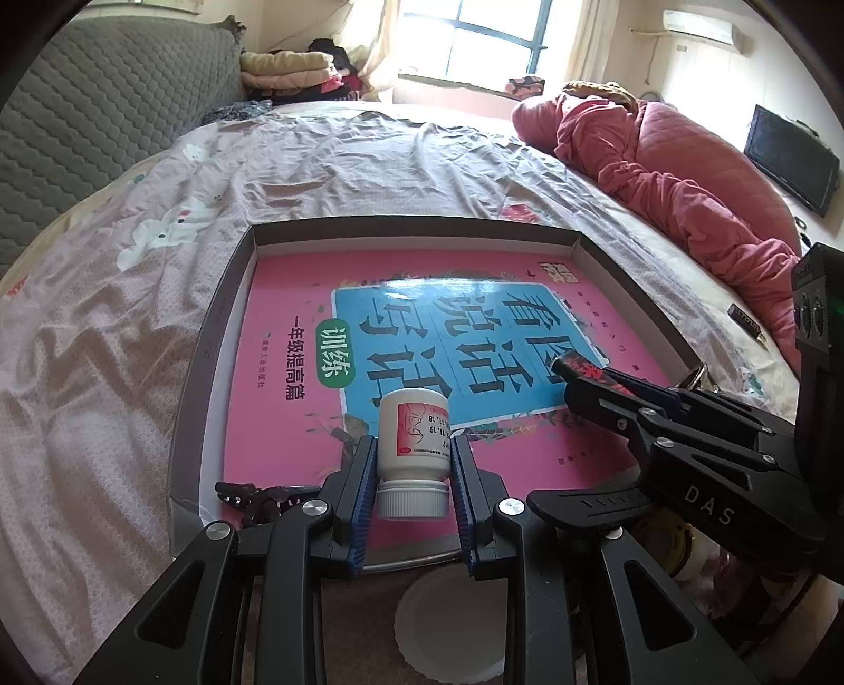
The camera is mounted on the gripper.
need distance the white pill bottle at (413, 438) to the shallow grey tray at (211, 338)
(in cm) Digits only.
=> 11.3
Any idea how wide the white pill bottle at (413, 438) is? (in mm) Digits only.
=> 25
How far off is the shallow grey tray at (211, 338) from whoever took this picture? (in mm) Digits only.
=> 140
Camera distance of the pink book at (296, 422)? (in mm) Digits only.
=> 141
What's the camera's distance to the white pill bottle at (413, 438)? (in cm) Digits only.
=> 10.7
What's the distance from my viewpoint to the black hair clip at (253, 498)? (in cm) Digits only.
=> 9.9
